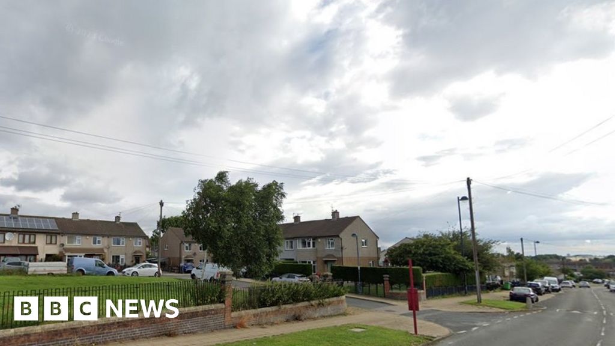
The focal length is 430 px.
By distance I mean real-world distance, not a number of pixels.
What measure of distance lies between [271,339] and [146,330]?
399 centimetres

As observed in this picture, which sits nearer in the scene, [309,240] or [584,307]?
[584,307]

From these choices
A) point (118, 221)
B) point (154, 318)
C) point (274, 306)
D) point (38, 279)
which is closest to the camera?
point (154, 318)

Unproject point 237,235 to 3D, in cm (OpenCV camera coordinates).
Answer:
(-422, 375, 2588)

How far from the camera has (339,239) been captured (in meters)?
51.0

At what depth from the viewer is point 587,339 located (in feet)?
55.7

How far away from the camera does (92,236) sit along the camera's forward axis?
55.4 meters

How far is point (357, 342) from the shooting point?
14.5 meters

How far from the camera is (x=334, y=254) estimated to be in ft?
169

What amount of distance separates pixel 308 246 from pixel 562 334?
1489 inches

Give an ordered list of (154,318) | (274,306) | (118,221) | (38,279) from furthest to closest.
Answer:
(118,221), (38,279), (274,306), (154,318)

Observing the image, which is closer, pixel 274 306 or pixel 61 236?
pixel 274 306

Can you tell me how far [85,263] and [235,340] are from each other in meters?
25.0

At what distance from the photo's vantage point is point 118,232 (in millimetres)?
58531

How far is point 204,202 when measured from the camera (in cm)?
2581

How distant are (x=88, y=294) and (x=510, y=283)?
5323cm

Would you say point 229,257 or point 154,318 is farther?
point 229,257

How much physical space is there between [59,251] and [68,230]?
289cm

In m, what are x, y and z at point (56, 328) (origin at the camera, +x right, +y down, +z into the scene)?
(-6.80, 4.22, 11.60)

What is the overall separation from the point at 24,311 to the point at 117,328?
2576 mm

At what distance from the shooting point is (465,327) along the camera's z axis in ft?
64.9

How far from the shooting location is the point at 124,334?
13008 millimetres

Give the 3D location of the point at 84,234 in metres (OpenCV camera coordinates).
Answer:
(-28.32, 7.84, 54.59)
